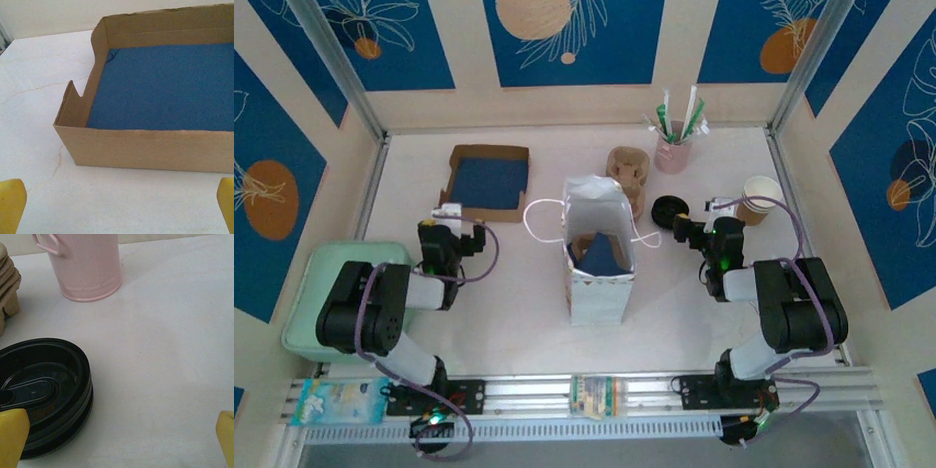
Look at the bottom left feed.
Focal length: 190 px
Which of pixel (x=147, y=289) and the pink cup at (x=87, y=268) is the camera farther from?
Pixel (x=147, y=289)

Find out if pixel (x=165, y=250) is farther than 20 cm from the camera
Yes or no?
Yes

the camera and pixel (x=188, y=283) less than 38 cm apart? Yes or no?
Yes

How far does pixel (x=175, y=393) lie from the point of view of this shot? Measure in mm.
Around 164 mm

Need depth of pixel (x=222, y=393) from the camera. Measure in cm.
Around 16.0 cm

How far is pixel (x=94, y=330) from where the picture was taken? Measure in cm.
Around 22.3 cm

